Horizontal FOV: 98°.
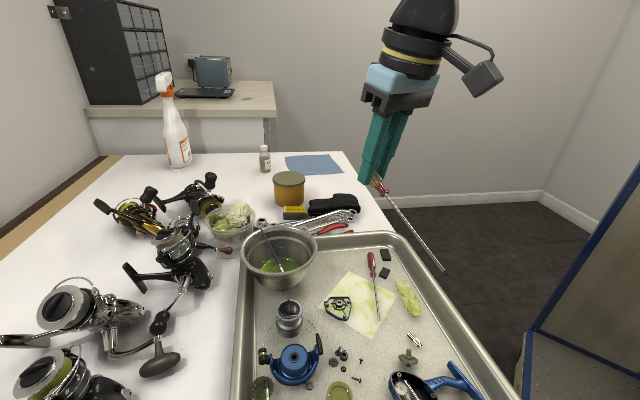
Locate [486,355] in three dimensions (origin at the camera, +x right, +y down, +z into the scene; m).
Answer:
(0.215, 0.201, 0.361)

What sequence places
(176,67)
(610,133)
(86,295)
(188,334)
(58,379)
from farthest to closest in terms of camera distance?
(610,133) > (176,67) > (188,334) > (86,295) > (58,379)

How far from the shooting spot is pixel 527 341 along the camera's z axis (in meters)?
1.065

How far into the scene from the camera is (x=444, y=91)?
70.47 inches

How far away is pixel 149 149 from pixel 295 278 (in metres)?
0.842

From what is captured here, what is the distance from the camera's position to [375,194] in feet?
6.893

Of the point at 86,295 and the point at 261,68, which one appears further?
the point at 261,68

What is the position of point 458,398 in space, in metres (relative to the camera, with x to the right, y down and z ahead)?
(0.168, 0.241, 0.339)

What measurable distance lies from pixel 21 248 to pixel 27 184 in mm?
235

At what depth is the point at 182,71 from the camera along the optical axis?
4.913ft

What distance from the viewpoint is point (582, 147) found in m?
2.032

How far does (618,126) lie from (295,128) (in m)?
2.093

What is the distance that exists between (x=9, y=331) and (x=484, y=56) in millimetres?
2236

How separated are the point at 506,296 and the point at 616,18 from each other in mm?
1868

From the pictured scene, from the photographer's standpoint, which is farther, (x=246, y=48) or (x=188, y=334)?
(x=246, y=48)

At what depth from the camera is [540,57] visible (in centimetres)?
178.2

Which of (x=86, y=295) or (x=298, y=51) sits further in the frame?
(x=298, y=51)

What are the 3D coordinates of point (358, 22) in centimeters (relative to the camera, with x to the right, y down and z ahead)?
(20.9, -96.3, 151.8)

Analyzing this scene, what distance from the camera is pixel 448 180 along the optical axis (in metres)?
2.147

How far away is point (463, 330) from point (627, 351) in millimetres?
1054

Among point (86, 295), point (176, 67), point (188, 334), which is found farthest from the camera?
point (176, 67)

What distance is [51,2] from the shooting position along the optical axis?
78.2 cm

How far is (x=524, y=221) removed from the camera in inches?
82.53
